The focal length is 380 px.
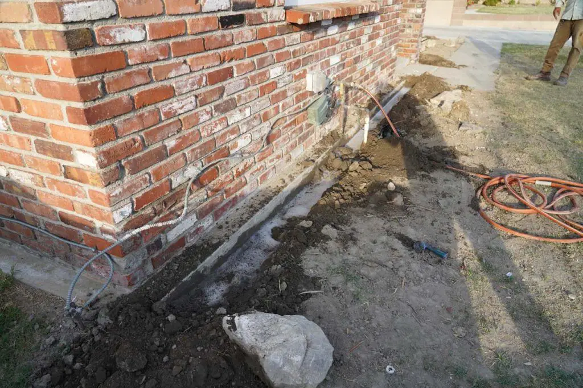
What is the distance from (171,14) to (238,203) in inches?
54.1

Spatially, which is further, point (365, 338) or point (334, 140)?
point (334, 140)

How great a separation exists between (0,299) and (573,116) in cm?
698

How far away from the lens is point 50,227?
2.16 metres

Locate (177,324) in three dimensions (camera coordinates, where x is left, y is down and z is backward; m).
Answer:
(0.59, 0.67, -1.95)

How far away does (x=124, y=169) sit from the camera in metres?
1.83

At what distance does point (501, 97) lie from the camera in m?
6.42

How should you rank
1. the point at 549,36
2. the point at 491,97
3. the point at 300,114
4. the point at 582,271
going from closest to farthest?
the point at 582,271
the point at 300,114
the point at 491,97
the point at 549,36

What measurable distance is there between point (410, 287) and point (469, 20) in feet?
56.2

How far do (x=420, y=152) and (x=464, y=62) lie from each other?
19.0 feet

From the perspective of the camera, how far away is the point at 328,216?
3133 millimetres

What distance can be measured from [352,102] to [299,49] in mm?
1731

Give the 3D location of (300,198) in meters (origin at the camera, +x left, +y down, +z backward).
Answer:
(-0.09, 0.04, -3.43)

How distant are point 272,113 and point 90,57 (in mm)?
1597

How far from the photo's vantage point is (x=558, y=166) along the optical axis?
413cm

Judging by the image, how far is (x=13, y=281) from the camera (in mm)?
2160

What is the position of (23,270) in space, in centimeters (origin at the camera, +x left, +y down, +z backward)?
(160, 46, -224)

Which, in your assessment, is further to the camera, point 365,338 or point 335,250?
point 335,250

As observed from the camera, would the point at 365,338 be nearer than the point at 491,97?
Yes

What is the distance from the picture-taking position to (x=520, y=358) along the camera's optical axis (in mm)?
2043

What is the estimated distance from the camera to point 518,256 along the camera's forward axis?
2.83 m

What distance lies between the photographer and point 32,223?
2232 mm

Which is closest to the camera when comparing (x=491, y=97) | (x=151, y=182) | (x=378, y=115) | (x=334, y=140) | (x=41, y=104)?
(x=41, y=104)
